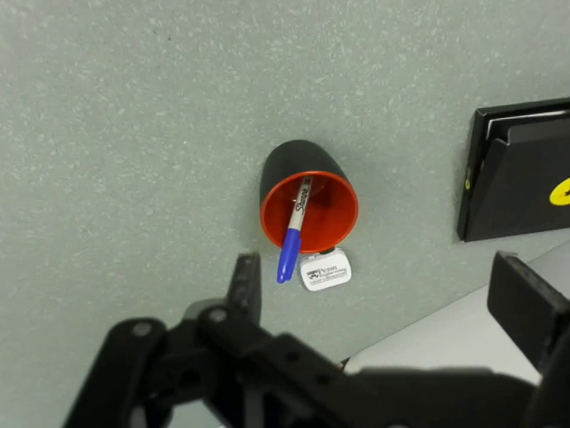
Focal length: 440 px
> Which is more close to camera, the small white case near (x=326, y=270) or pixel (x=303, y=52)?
pixel (x=303, y=52)
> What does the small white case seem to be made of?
It seems to be made of plastic.
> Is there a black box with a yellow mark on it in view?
Yes, on the right.
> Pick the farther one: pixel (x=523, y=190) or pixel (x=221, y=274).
pixel (x=221, y=274)
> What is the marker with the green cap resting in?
The marker's cap is blue, not green, and it is resting in a cup.
